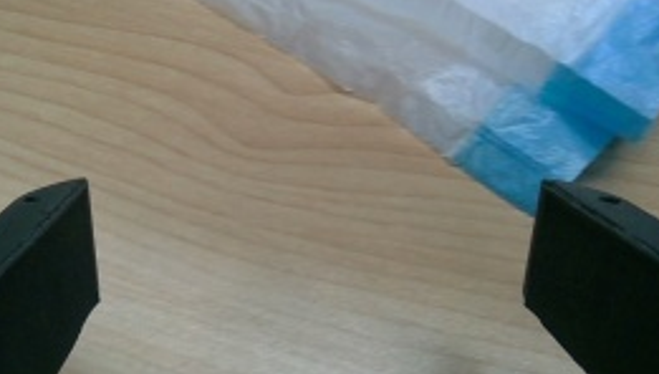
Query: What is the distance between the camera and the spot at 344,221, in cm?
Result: ~14.8 centimetres
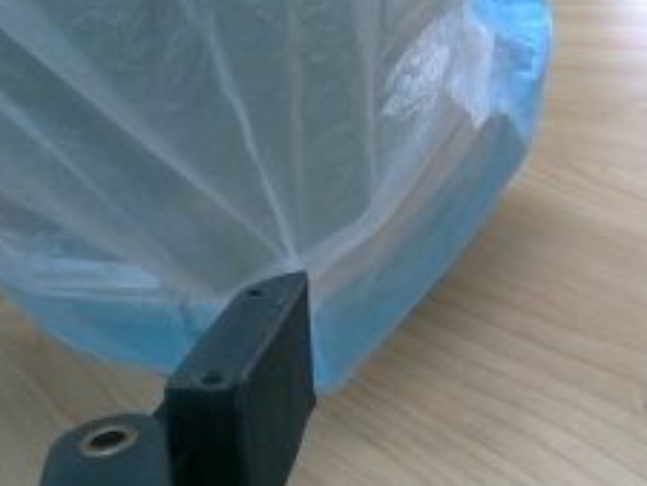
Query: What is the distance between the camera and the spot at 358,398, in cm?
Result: ~23.0 centimetres
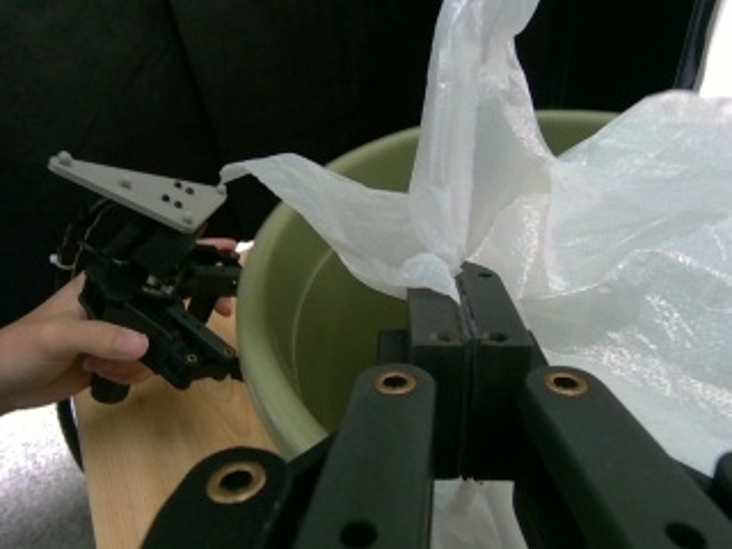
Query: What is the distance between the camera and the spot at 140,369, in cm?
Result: ~33.2 centimetres
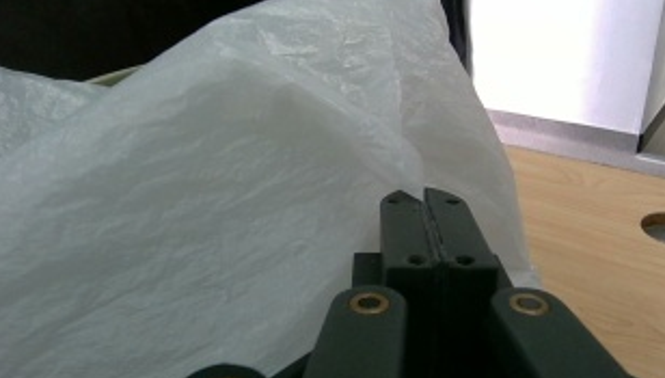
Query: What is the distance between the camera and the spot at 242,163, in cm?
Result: ~13.7 centimetres
